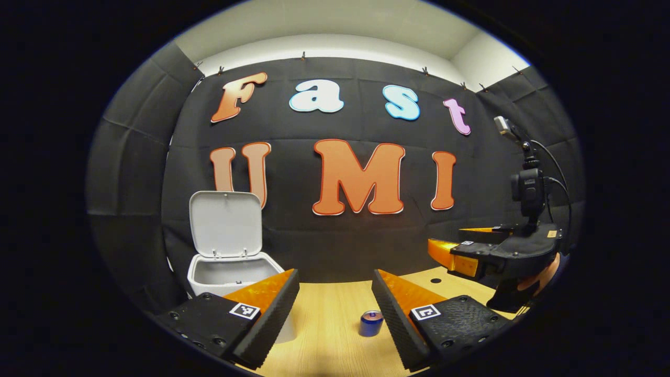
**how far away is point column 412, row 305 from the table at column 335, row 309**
About 57.1 cm.

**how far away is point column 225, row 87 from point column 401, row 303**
About 122.3 cm.

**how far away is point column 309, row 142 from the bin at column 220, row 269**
About 61.4 cm.

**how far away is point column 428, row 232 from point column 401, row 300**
About 74.8 cm.

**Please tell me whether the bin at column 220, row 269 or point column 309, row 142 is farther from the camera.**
Point column 309, row 142.

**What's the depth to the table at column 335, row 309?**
About 46.9 cm.

